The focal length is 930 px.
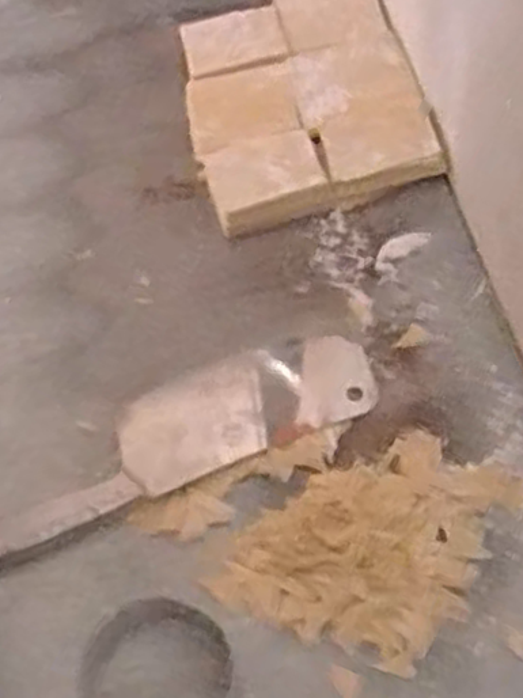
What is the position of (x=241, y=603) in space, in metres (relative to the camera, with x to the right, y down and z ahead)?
(-0.012, 0.156, 0.581)

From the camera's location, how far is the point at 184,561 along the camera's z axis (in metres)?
0.598

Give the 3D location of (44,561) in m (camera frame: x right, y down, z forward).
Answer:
(-0.136, 0.133, 0.594)

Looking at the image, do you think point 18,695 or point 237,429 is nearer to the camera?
point 18,695

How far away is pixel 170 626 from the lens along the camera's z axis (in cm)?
57.6

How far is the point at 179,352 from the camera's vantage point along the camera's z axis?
2.238ft

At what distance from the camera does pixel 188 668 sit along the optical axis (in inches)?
22.24

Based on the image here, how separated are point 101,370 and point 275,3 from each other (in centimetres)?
39.3

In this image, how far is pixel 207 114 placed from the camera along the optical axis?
2.583ft

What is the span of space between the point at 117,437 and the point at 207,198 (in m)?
0.223

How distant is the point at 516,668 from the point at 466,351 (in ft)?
0.706

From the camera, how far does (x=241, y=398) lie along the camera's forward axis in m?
0.656

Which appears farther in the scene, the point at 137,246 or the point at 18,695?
the point at 137,246

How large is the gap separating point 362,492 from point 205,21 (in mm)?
463

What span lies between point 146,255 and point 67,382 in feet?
0.414

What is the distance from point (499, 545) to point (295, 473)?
5.45 inches

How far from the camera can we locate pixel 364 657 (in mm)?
561

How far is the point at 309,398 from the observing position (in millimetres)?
650

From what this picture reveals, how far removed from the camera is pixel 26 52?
865 millimetres

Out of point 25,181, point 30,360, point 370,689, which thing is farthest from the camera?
point 25,181

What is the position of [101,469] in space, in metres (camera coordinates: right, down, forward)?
(-0.107, 0.080, 0.631)

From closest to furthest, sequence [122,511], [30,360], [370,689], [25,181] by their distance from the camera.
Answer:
[370,689]
[122,511]
[30,360]
[25,181]

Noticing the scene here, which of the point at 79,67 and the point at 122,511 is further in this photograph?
the point at 79,67
